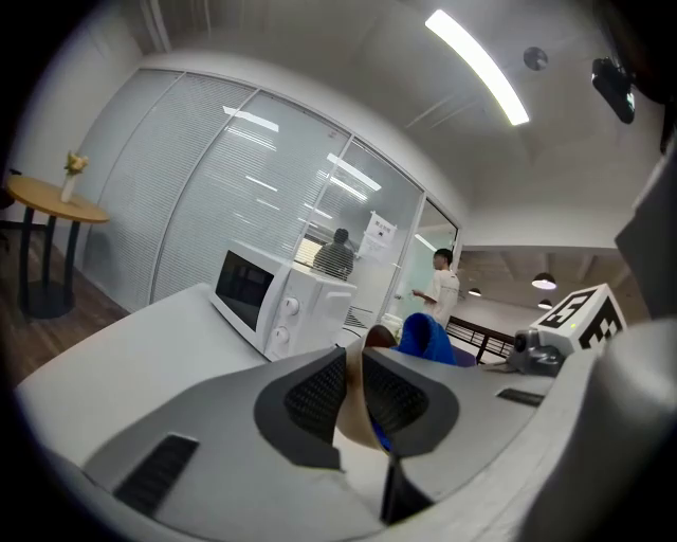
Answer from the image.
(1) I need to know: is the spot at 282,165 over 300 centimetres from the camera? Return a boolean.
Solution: false
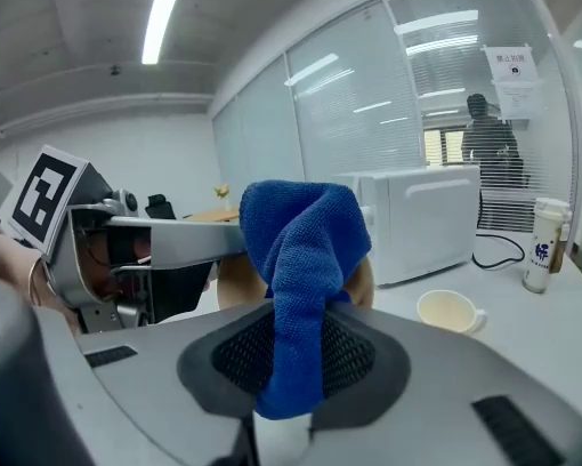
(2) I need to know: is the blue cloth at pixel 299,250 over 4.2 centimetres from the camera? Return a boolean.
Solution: true
